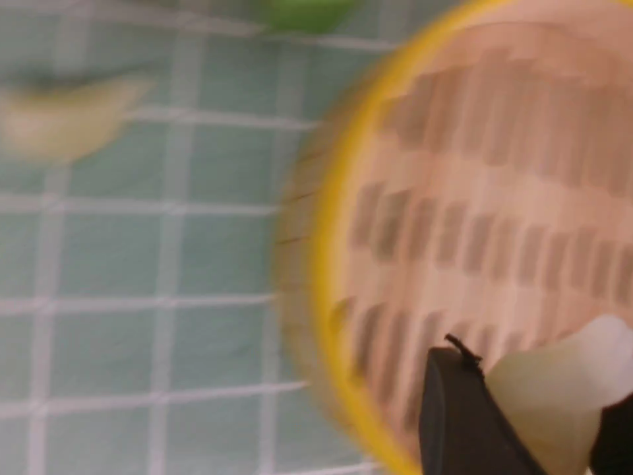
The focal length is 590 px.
Operator: Find the depth of point (582, 443). Give it in millimeters.
Robot: 111
Operator: Find the depth of point (155, 334). Give it in millimeters.
Robot: 255
Operator: Find the depth of point (64, 132). Give it in millimeters.
Robot: 245
